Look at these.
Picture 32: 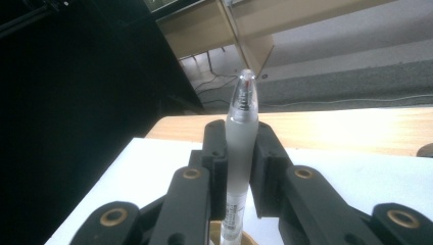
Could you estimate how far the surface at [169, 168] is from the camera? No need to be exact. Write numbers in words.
four hundred four millimetres
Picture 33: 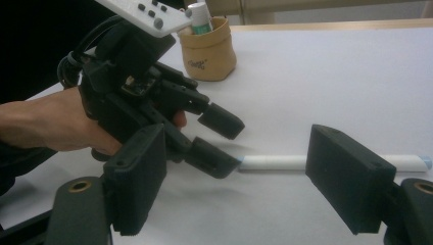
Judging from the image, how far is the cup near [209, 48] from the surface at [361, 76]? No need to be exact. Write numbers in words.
two hundred three millimetres
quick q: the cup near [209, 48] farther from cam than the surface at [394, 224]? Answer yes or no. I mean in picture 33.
yes
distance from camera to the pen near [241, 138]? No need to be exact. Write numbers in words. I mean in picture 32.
eighty-two millimetres
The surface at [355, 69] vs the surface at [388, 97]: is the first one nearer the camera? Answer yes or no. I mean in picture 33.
no
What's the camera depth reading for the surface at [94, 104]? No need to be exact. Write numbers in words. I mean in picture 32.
one thousand one hundred seventy-three millimetres
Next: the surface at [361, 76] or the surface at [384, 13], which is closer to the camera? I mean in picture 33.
the surface at [361, 76]
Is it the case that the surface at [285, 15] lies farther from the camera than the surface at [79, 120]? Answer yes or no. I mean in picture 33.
yes
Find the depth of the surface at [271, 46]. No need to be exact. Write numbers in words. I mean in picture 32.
two thousand seventy-six millimetres
